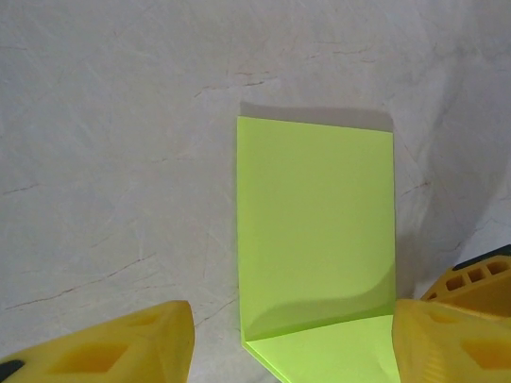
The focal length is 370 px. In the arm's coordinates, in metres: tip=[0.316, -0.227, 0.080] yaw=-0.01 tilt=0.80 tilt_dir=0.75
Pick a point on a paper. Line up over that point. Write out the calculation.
Paper: pixel (316, 214)
Spot straight below the gripper: (196, 281)
Gap right in the image ~ 0.059 m
Gap up in the image ~ 0.024 m
Image right, in the arm's axes = (cos(yaw), sin(yaw)) = (cos(-0.01), sin(-0.01)) = (1.000, -0.010)
Image up, in the arm's axes = (-sin(yaw), cos(yaw)) = (0.010, 1.000)
Move = gap right * image right + gap up * image up = 0.059 * (1.000, -0.010) + 0.024 * (0.010, 1.000) = (0.059, 0.023) m
New position = tip + move = (0.316, -0.227) + (0.059, 0.023) = (0.375, -0.204) m
Length of the move = sqrt(0.059**2 + 0.023**2) = 0.063 m
Lined up already (within 0.02 m)? 0.063 >= 0.02, so no
